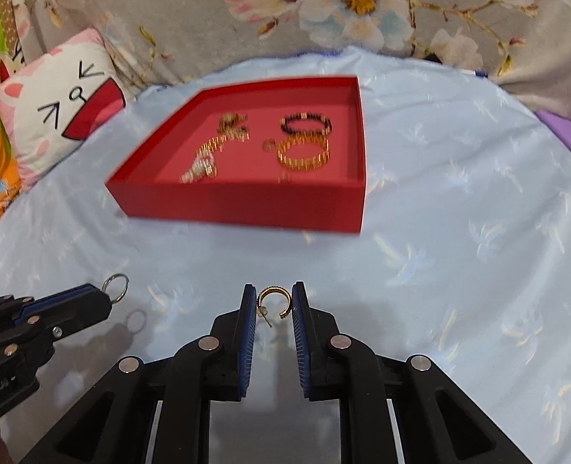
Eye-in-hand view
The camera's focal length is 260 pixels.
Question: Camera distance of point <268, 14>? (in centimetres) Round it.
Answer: I'd say 39 cm.

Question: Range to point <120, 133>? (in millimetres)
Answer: It's 424 mm away.

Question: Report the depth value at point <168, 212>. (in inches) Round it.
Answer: Around 9 in.

